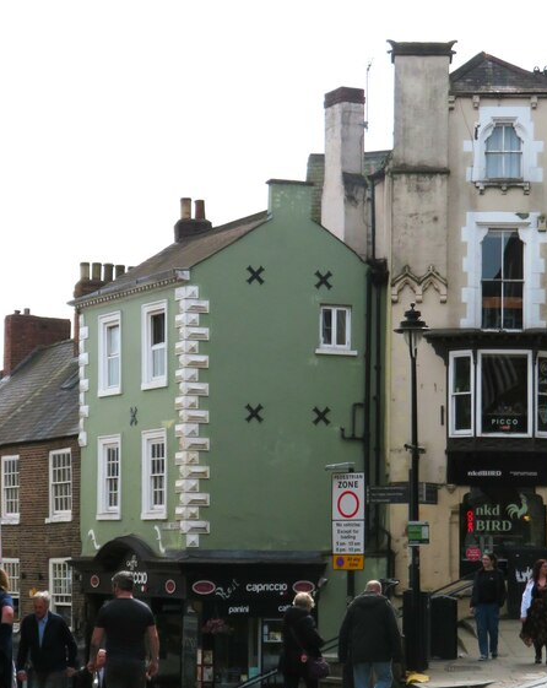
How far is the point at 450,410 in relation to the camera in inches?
1562

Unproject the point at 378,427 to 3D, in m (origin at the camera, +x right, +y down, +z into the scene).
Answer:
(2.53, 2.01, 40.34)

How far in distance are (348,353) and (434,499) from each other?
24.4 ft

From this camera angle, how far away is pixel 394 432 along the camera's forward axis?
39973 mm

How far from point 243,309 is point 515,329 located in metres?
6.60

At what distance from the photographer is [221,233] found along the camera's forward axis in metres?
42.3

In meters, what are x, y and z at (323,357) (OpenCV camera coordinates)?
(1.19, 0.32, 39.98)

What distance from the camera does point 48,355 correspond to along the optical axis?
52.0m

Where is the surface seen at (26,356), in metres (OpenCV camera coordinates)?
(-7.95, 0.39, 53.62)

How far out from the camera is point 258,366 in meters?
39.3

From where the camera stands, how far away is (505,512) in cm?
3939

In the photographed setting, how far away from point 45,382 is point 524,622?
23.9m

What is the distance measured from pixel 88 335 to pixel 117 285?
5.94 ft

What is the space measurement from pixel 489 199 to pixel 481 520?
7.69 m

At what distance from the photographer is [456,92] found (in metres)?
40.4

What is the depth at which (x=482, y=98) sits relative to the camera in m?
40.3

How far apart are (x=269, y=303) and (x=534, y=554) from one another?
28.2 ft

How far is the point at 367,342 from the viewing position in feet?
133
